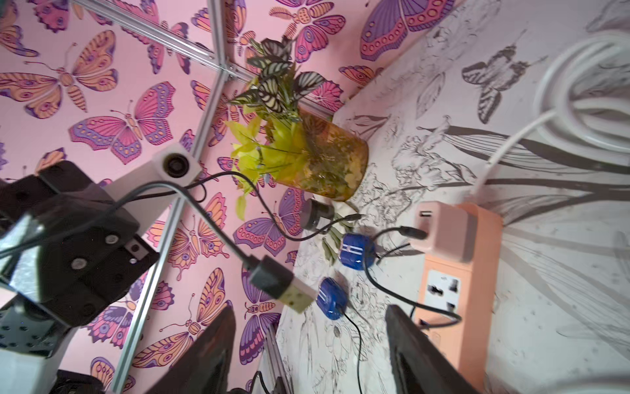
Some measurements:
Is the plant vase seen at [327, 164] further left than the gripper is?
Answer:
No.
Robot self-check: advance 80 cm in gripper direction; still short of the plant vase seen at [327, 164]?
Answer:
No.
